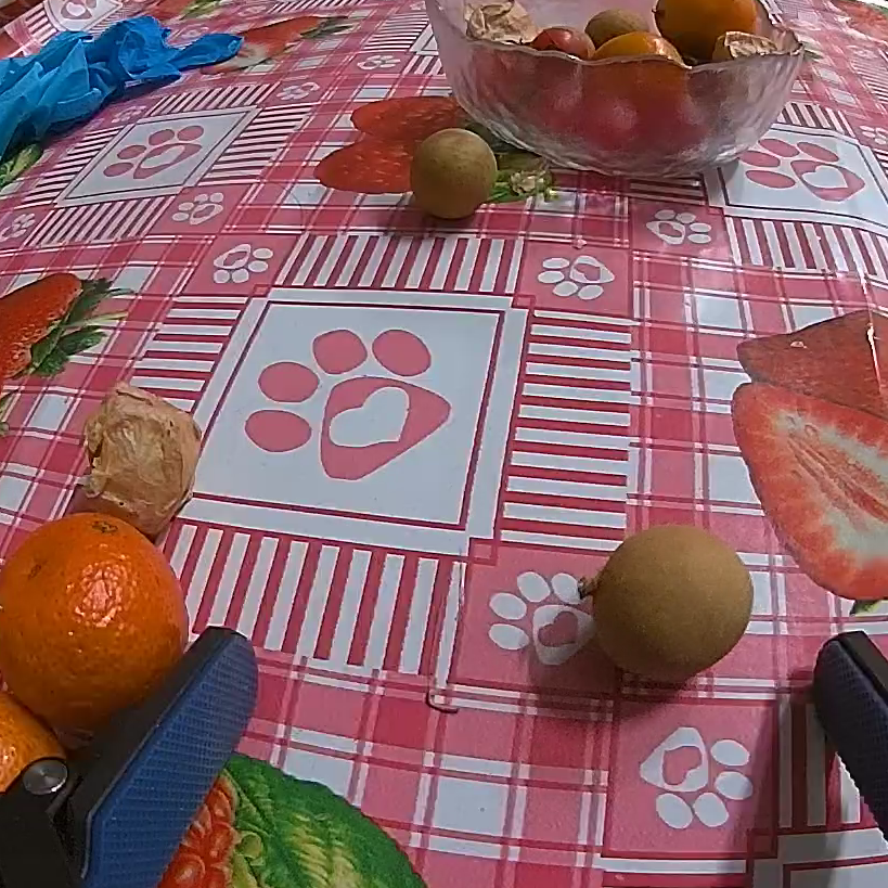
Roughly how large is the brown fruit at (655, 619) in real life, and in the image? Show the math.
Actual size ≈ 2.6 cm
Edge pixels: (614, 665), (724, 543)
Size in pixels = √((724 - 614)² + (665 - 543)²) = 164 px
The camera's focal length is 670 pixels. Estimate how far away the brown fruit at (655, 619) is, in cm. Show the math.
Depth = focal length × actual size / size in pixels = 670 × 2.6 / 164 = 10.6 cm
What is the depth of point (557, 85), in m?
0.171
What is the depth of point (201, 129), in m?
0.236
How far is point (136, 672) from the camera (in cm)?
9.1
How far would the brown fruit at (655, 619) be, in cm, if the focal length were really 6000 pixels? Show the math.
Depth = focal length × actual size / size in pixels = 6000 × 2.6 / 164 = 95.1 cm
